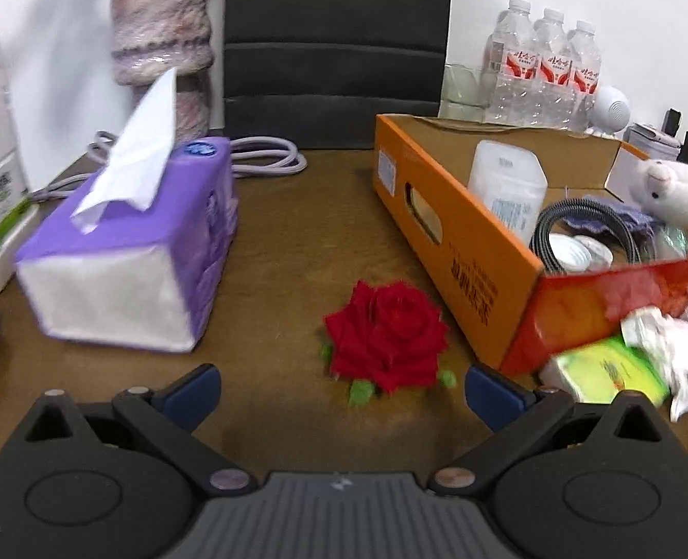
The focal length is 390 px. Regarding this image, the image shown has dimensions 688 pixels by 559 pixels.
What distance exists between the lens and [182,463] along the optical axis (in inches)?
2.49

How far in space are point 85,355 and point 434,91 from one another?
17.08 inches

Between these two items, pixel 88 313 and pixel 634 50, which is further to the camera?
pixel 634 50

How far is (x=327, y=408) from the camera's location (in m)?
0.168

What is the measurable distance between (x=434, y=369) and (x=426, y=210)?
4.12 inches

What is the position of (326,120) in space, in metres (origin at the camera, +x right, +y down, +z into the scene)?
(-0.020, -0.182, 0.416)

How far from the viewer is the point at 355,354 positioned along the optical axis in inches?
6.52

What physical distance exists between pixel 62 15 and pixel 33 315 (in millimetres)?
514

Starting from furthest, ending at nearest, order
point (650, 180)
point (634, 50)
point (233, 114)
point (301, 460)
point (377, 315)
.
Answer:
point (634, 50) → point (233, 114) → point (650, 180) → point (377, 315) → point (301, 460)

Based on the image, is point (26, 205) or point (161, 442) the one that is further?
point (26, 205)

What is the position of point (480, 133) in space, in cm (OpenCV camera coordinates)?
(13.0, -13.8, 33.0)

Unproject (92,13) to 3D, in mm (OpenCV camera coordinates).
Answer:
(-375, -393, 374)

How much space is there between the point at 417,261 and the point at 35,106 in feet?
2.147

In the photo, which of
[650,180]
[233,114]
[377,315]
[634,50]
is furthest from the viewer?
[634,50]

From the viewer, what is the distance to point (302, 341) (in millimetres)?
199

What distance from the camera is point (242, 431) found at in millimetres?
155

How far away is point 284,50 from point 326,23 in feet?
0.181

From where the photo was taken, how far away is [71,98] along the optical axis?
44.8 cm

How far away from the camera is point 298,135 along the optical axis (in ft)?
1.377

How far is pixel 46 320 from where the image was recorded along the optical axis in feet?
0.551

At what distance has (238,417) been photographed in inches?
6.33
